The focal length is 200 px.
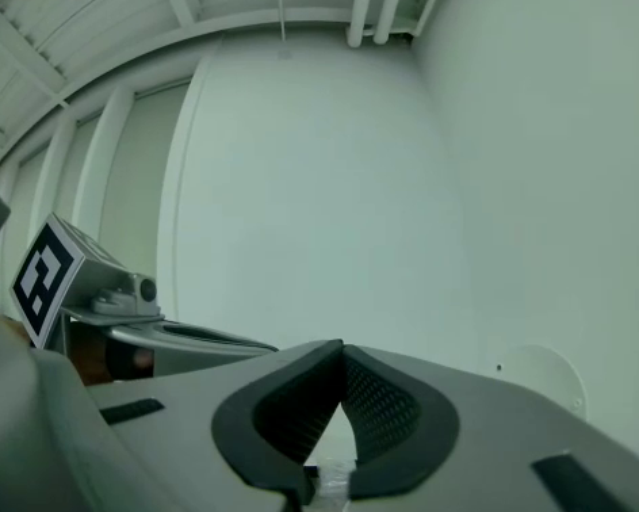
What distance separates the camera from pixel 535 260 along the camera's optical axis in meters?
0.447

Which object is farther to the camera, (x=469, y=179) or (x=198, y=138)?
(x=198, y=138)

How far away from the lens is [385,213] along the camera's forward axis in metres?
0.823

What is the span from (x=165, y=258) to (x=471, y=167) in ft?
4.667

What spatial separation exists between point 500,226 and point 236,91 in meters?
1.431

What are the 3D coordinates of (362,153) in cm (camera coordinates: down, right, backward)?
(-46.6, 18.5, -84.9)

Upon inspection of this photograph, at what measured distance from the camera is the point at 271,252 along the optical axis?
2.699 feet

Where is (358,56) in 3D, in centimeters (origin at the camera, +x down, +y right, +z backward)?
(-121.3, 18.8, -91.0)

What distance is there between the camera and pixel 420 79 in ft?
2.920

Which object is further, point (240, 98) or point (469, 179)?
point (240, 98)

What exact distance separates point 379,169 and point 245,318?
0.853 m

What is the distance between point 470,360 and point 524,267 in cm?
52.8

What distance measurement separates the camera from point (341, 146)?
0.853m

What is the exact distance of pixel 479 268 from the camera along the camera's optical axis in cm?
73.2

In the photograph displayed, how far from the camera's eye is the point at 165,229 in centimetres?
84.2

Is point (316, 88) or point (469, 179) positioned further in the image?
point (316, 88)

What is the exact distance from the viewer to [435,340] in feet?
2.526

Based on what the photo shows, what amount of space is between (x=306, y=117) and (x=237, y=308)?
913mm

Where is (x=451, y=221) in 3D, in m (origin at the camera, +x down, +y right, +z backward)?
(-0.157, 0.605, -0.812)

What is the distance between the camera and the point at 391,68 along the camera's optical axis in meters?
0.899

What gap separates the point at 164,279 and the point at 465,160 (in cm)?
146.5
